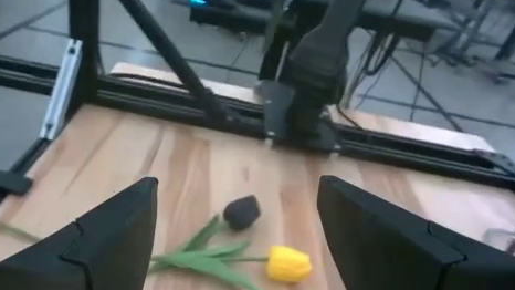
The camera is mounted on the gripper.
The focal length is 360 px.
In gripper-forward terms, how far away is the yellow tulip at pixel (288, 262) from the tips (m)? 0.190 metres
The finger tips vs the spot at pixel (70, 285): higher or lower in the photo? higher
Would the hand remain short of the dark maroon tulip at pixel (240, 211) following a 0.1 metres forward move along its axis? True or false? true
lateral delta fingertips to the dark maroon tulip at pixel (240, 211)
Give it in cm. 3.0 centimetres right
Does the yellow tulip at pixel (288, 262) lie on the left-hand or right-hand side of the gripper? right
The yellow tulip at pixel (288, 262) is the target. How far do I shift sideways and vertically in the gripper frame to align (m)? 0.073 metres right and 0.195 metres down
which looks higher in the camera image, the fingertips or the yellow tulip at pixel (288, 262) the fingertips
